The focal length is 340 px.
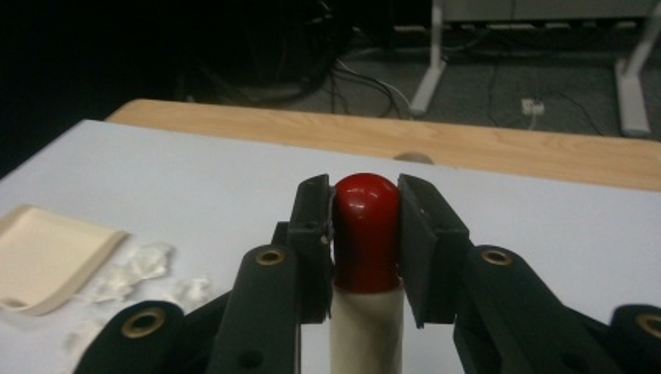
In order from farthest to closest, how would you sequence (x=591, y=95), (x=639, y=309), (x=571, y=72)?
1. (x=571, y=72)
2. (x=591, y=95)
3. (x=639, y=309)

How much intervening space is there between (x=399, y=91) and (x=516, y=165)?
1.369 metres

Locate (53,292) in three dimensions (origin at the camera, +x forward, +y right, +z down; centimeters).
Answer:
(30.0, -24.6, 9.3)

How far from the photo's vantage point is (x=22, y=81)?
85.2cm

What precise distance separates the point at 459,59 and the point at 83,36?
1.588 m

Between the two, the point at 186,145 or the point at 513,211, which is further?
the point at 186,145

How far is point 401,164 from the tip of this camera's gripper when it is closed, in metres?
0.260

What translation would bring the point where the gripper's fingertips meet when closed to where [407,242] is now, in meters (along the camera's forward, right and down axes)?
(-0.025, 0.011, 0.006)

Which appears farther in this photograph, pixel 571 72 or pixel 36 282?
pixel 571 72

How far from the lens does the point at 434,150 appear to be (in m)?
0.396

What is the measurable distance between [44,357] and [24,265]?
0.129 m

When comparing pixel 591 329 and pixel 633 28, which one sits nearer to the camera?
pixel 591 329

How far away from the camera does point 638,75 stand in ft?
4.421

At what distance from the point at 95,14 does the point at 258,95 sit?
0.759 meters

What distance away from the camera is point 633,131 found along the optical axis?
114.7cm

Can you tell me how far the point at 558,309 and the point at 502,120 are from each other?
147.5 cm

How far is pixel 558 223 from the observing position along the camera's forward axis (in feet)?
0.917

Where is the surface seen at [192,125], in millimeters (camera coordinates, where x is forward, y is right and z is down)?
(532, -215, -99)

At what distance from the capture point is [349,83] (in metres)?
1.778

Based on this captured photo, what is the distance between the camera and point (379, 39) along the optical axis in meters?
1.726

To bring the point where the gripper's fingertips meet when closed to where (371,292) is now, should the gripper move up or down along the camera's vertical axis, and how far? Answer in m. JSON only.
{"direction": "down", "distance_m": 0.020}

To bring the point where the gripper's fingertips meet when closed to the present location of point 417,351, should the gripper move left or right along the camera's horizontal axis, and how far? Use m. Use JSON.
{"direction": "right", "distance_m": 0.051}

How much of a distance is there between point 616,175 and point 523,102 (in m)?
1.250

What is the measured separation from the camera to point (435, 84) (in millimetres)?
1568

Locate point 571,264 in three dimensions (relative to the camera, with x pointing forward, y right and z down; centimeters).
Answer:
(25.4, 18.3, 5.8)

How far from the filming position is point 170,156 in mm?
448

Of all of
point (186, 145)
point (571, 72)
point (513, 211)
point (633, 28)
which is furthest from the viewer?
point (633, 28)
